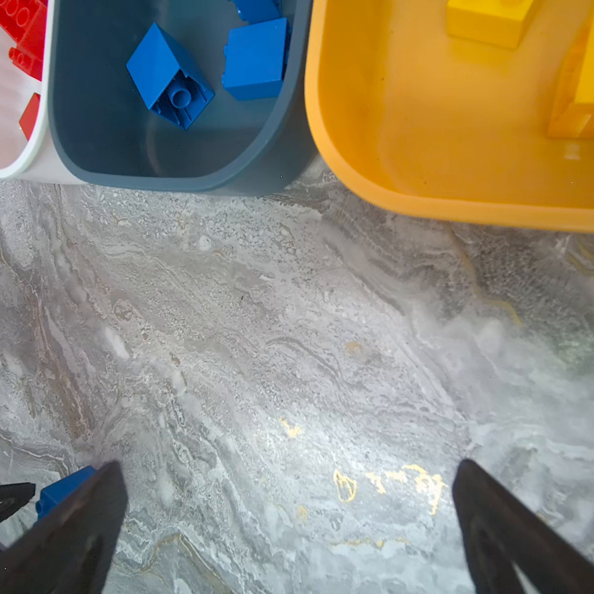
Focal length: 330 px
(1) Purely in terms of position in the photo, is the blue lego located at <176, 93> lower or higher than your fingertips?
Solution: Higher.
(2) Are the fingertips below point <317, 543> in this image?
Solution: No.
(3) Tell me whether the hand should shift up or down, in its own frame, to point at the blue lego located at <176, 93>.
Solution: Up.
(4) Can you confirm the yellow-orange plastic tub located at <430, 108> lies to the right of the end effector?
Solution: Yes.
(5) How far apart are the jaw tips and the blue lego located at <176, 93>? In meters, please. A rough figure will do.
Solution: 0.22 meters.
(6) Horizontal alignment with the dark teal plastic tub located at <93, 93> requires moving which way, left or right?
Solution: Left.
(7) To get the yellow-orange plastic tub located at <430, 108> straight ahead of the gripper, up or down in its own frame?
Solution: Up.
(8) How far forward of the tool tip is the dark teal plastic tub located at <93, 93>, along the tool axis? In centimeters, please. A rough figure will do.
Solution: 18 centimeters.
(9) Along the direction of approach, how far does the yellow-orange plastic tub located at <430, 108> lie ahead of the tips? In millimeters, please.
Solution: 123 millimeters.
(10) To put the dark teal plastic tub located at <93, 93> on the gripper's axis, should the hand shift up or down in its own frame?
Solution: Up.
